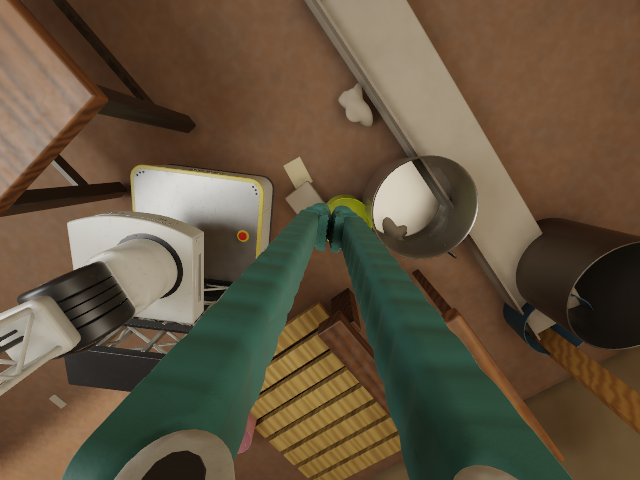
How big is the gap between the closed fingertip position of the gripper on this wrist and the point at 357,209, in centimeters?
93.7

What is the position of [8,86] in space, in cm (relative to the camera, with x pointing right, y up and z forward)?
(-76.1, 37.5, 65.3)

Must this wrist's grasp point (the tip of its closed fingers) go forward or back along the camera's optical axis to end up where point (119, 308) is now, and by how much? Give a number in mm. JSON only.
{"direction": "forward", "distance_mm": 274}

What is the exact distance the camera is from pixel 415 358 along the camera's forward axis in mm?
84

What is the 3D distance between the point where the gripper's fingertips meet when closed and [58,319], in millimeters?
541

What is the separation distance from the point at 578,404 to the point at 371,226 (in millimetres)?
1506

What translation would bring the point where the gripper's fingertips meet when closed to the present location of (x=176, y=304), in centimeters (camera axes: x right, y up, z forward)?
(-45.2, -21.3, 51.9)

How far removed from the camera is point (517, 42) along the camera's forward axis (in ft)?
3.620

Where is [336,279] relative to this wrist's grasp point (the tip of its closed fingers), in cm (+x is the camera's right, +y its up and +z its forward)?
(7.7, -22.5, 111.6)

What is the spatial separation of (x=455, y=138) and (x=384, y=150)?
11.51 inches

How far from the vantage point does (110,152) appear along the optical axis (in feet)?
4.176

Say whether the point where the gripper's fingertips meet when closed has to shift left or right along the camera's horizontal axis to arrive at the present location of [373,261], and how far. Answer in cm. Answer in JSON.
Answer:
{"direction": "right", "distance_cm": 2.1}

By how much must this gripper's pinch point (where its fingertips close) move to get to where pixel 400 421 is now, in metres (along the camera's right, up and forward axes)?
(0.015, -0.074, -0.216)

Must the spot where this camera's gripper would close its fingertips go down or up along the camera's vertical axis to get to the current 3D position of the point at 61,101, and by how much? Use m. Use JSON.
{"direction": "up", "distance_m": 0.326}

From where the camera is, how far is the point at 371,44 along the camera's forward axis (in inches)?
40.07

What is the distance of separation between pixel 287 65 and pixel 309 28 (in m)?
0.165

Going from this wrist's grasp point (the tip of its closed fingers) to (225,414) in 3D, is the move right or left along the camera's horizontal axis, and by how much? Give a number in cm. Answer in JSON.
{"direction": "left", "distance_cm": 3.3}

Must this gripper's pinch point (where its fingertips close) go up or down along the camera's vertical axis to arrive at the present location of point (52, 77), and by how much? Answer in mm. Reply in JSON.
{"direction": "up", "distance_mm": 376}

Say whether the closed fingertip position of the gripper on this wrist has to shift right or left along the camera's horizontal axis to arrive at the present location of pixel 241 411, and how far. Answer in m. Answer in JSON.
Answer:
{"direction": "left", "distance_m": 0.033}

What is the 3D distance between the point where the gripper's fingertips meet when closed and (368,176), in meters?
1.031
